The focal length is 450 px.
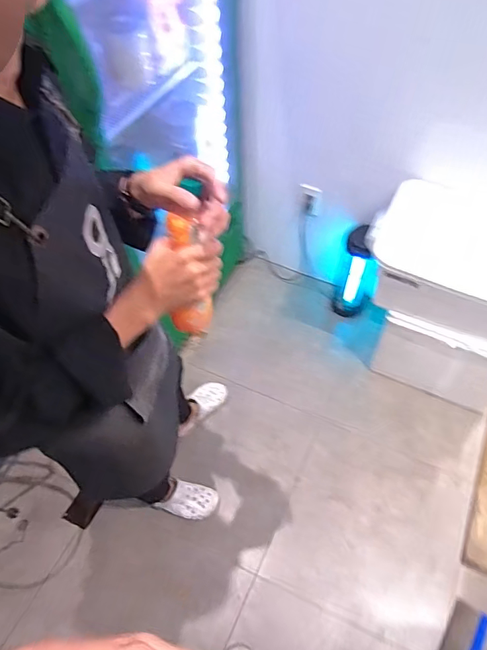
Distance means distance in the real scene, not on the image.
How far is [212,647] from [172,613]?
0.152 meters

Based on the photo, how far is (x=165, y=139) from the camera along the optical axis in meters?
1.483

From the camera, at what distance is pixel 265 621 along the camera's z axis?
4.064 ft

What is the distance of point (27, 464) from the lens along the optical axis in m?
1.529

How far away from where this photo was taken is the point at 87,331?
2.072 ft

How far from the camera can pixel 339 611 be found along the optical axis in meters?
1.234

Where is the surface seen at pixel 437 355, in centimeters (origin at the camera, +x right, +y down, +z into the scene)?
(66.0, 10.6, 145.9)

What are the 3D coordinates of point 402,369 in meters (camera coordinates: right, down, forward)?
(0.570, 0.161, 1.537)

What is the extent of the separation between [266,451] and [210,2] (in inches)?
53.42

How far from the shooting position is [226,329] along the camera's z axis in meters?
1.824

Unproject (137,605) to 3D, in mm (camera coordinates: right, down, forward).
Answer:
(-307, 834, 1296)

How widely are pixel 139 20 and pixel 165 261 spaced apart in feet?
3.023

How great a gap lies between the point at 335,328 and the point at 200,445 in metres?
0.708

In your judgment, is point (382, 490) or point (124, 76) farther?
point (382, 490)

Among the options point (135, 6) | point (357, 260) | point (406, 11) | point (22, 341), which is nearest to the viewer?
point (22, 341)

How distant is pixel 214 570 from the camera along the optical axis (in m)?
1.324

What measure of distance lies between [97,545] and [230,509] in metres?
0.411

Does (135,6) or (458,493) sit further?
(458,493)

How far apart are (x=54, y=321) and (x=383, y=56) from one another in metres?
1.407

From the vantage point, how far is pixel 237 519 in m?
1.388

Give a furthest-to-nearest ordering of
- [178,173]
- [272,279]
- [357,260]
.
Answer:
[272,279], [357,260], [178,173]

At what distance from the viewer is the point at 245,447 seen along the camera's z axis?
5.202ft

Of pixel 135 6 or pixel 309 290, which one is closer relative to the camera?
pixel 135 6
